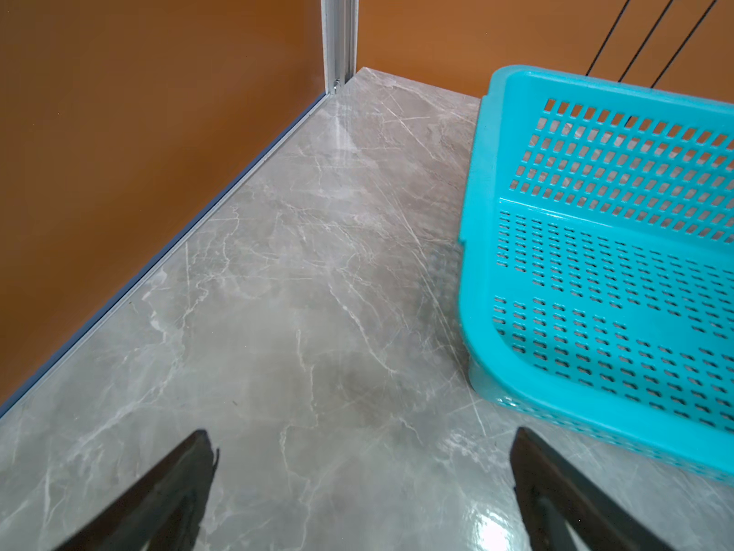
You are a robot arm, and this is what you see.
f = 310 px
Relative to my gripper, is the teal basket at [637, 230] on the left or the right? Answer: Right
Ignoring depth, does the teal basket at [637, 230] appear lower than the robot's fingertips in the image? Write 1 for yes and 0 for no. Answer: 0
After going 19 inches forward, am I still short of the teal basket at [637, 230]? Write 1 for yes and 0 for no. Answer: 0
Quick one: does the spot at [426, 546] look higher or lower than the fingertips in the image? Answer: Lower
